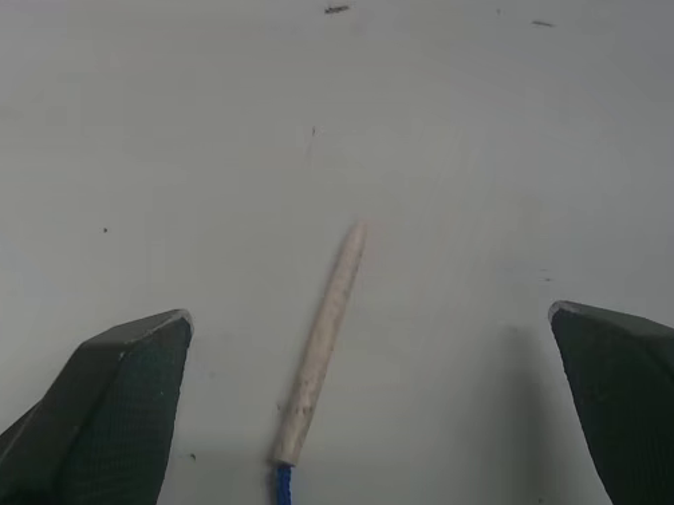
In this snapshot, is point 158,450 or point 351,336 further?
point 351,336

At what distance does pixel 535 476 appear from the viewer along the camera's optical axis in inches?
3.73

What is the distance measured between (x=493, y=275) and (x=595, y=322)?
0.032 metres

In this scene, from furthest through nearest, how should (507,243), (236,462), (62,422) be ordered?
(507,243) → (236,462) → (62,422)

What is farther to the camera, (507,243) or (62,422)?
(507,243)

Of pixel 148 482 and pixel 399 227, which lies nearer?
pixel 148 482

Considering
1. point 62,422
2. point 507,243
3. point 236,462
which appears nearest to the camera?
point 62,422

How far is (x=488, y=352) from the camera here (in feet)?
0.353

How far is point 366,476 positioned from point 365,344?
25 millimetres

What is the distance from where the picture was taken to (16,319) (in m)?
0.102

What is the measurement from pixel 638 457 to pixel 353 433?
0.046 meters

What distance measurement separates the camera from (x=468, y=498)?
0.093 metres

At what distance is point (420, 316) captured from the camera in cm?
11.0

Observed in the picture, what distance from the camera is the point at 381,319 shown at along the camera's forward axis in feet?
0.359

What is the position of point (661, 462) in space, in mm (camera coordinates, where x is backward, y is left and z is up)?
(-69, -43, -28)

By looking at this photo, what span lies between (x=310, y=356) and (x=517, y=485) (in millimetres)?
45

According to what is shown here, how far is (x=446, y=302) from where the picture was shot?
0.369 feet

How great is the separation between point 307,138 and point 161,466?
83mm

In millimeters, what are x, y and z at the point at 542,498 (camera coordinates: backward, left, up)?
(-92, -37, -44)

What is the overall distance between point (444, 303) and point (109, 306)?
2.72 inches

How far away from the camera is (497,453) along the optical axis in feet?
0.318

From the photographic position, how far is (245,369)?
10.1cm

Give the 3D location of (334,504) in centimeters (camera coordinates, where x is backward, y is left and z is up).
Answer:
(-9.0, 0.1, -4.4)
